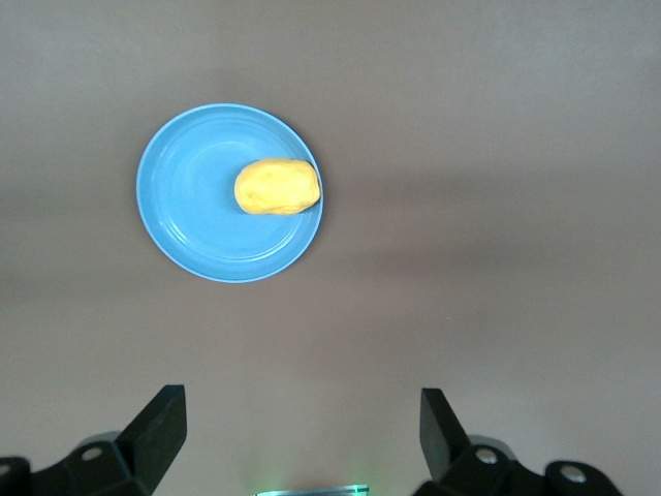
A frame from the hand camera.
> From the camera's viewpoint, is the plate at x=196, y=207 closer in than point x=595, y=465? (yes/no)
yes
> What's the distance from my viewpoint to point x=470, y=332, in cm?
55.1 centimeters
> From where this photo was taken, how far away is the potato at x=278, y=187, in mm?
413 millimeters
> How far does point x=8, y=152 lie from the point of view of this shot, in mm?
421 millimeters
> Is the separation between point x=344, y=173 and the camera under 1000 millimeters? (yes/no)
yes
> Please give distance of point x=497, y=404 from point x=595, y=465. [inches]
9.4 inches
